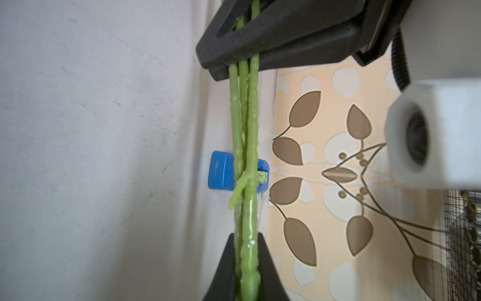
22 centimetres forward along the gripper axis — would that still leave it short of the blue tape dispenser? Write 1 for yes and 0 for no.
0

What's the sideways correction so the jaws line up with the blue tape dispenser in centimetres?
Left by 3.4 centimetres

